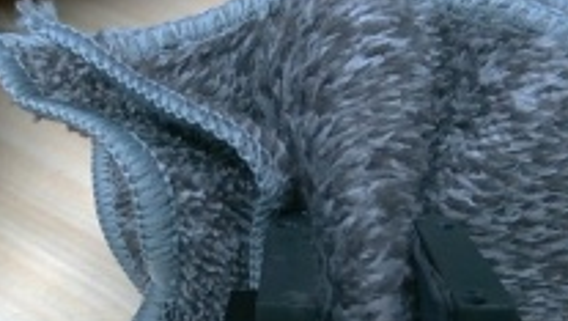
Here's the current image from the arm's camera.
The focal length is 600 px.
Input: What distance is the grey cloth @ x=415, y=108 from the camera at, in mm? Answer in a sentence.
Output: That's 97 mm.
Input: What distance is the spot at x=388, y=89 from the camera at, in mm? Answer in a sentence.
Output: That's 97 mm.
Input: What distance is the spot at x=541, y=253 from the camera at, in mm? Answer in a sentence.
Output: That's 102 mm.
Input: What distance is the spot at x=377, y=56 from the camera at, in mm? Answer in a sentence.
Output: That's 99 mm.
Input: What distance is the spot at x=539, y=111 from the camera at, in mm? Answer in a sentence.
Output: That's 98 mm.
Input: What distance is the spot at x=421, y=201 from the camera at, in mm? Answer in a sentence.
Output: That's 96 mm.
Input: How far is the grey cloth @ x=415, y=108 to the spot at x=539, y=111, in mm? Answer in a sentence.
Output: It comes to 21 mm.
